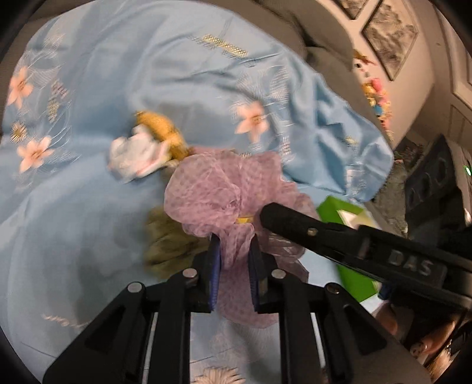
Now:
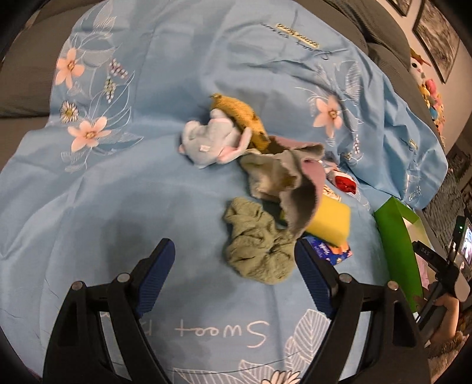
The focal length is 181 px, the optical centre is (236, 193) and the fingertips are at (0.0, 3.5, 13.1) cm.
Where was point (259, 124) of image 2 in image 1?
[178, 136]
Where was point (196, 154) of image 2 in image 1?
[119, 170]
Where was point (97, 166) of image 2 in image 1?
[41, 186]
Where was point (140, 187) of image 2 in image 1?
[75, 204]
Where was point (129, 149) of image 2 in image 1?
[67, 168]
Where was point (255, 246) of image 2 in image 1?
[168, 251]
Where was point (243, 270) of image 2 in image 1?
[159, 273]
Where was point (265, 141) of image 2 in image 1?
[183, 152]
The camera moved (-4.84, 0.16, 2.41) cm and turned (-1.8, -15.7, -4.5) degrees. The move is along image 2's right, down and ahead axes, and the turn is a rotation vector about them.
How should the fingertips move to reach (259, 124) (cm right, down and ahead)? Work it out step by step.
Match in image 1: (178, 136)
Lens distortion: too large to triangulate
Depth ≈ 26.6 cm
Right of the camera ≈ 3.6 cm
Down from the camera ≈ -10.7 cm
From the fingertips = (right, down, depth) - fingertips = (3.6, -10.7, 26.6) - (0.0, 3.5, 13.1) = (3.6, -14.2, 13.5) cm
Would closing now pinch that exact spot? no
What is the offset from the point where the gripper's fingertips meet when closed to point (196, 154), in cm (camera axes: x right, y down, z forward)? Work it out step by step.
Match in image 1: (119, 170)
Lens distortion: too large to triangulate
Depth ≈ 25.3 cm
Right of the camera ≈ -5.7 cm
Down from the camera ≈ -5.6 cm
From the fingertips = (right, down, depth) - fingertips = (-5.7, -5.6, 25.3) - (0.0, 3.5, 13.1) = (-5.7, -9.1, 12.2) cm
Would closing now pinch that exact spot? no
